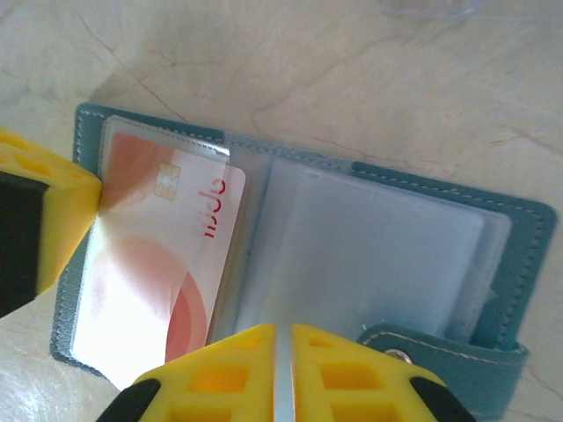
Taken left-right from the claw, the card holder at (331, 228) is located 0.016 m right.
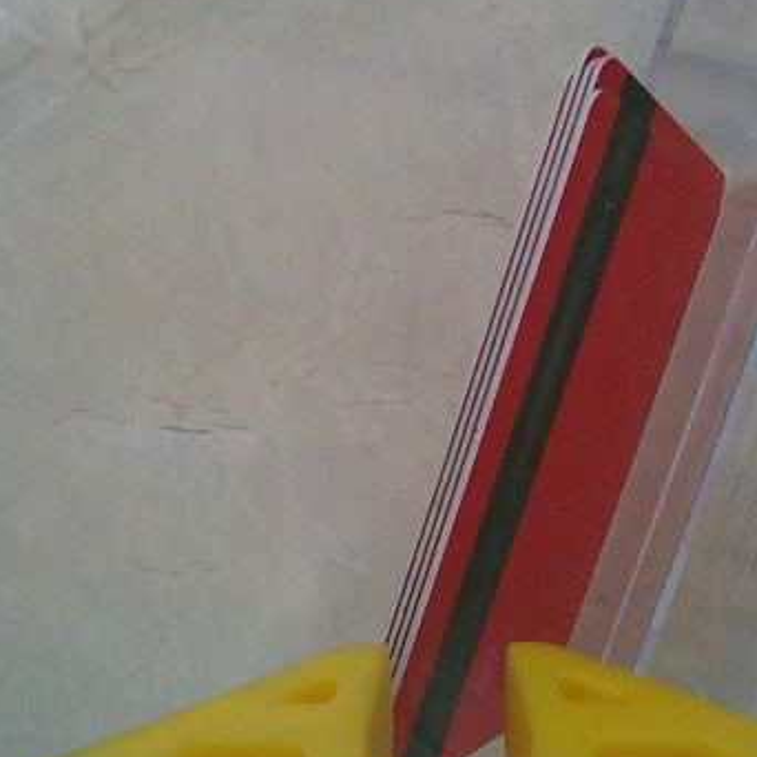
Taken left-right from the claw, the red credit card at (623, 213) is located 0.020 m right.
